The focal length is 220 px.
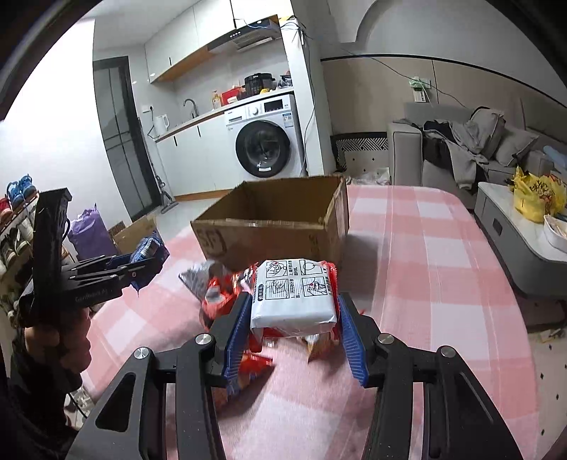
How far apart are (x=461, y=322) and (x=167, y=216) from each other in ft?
9.40

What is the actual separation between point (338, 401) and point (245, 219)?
1.210ft

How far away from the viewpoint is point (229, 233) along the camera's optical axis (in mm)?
301

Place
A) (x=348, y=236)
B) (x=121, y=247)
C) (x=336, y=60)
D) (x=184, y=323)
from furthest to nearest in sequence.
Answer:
1. (x=336, y=60)
2. (x=121, y=247)
3. (x=348, y=236)
4. (x=184, y=323)

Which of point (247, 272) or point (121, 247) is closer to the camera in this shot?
point (247, 272)

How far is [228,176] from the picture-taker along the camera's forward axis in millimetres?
2277

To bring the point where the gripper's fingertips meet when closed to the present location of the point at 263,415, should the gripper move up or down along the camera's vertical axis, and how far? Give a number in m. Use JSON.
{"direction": "down", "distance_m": 0.141}

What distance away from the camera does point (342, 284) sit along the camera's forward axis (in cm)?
31.7

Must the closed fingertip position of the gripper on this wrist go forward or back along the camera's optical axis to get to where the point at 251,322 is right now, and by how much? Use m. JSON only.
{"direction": "back", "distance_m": 0.034}

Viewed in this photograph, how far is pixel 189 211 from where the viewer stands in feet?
7.64

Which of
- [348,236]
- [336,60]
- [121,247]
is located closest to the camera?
[348,236]

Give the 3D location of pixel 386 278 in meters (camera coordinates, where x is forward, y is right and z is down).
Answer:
(0.308, 0.141, 0.051)

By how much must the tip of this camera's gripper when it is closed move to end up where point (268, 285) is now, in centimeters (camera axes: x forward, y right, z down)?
(-1.9, -1.4, -1.6)

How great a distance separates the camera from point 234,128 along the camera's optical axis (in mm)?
1807

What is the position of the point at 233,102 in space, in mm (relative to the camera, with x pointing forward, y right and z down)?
(1704, -576, -1366)

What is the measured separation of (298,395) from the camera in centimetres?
19.0

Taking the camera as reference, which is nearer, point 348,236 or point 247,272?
point 247,272

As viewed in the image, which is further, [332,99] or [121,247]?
[332,99]

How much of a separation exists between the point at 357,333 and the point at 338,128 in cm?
232.9

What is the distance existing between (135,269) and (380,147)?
2298mm

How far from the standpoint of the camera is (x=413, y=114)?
5.034ft

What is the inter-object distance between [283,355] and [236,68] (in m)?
2.78

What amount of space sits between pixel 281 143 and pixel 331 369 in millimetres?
1857

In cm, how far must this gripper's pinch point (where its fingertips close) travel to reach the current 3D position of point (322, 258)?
14.5

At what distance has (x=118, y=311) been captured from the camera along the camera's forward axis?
0.34m

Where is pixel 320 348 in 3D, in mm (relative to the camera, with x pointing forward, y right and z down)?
(202, 27, 104)

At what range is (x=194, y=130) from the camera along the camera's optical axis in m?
2.04
